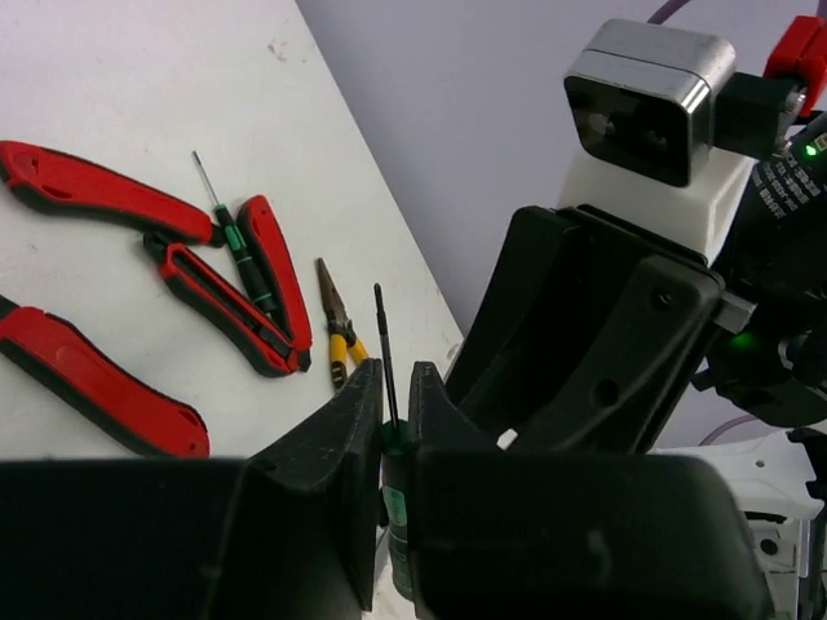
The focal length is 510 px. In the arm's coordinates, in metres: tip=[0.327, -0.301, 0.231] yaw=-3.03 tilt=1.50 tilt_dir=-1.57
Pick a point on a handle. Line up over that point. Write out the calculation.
Handle: pixel (150, 423)
Where the gripper would land: (37, 483)
Gap right in the picture ≈ 0.041 m
Gap up in the picture ≈ 0.042 m
Picture right, in the arm's axes = (cos(yaw), sin(yaw)) = (cos(-3.03), sin(-3.03)) = (-0.994, -0.111)
Picture up, in the arm's axes = (-sin(yaw), cos(yaw)) = (0.111, -0.994)
Move = gap right × picture right + gap up × picture up = 0.041 × (-0.994, -0.111) + 0.042 × (0.111, -0.994) = (-0.036, -0.046) m
New position = tip + move = (0.327, -0.301) + (-0.036, -0.046) = (0.291, -0.347) m
Length of the move = √((-0.036)² + (-0.046)²) = 0.058 m
Lined up already (within 0.02 m)? 0.058 ≥ 0.02, so no
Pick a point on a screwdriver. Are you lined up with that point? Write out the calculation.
Screwdriver: pixel (253, 283)
Where the gripper would land: (37, 483)
Gap right in the picture ≈ 0.096 m
Gap up in the picture ≈ 0.180 m
Picture right, in the arm's axes = (cos(yaw), sin(yaw)) = (cos(-3.03), sin(-3.03)) = (-0.994, -0.111)
Picture up, in the arm's axes = (-sin(yaw), cos(yaw)) = (0.111, -0.994)
Move = gap right × picture right + gap up × picture up = 0.096 × (-0.994, -0.111) + 0.180 × (0.111, -0.994) = (-0.075, -0.190) m
New position = tip + move = (0.327, -0.301) + (-0.075, -0.190) = (0.252, -0.491) m
Length of the move = √((-0.075)² + (-0.190)²) = 0.204 m
Lined up (within 0.02 m)? 0.204 ≥ 0.02, so no
